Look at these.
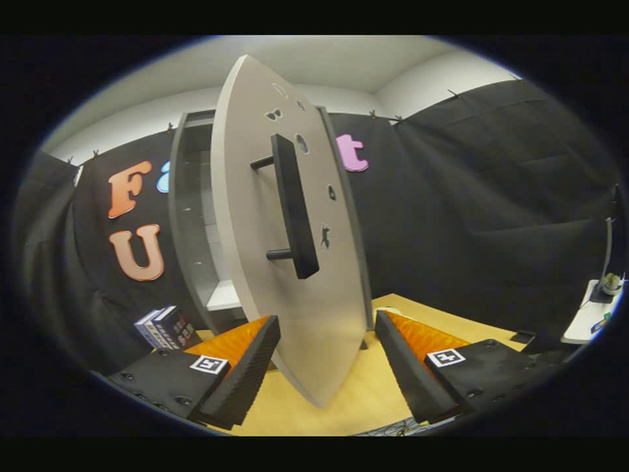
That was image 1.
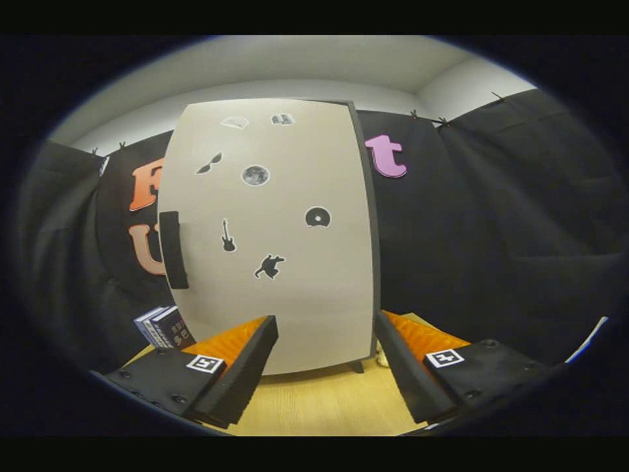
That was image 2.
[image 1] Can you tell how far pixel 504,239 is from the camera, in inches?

approximately 30.8 inches

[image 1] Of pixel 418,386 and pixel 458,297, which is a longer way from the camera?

pixel 458,297

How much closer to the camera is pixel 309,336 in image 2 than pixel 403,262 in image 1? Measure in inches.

30.6 inches

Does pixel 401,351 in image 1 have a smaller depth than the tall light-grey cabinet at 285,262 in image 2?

yes

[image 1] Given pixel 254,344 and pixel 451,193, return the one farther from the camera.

pixel 451,193

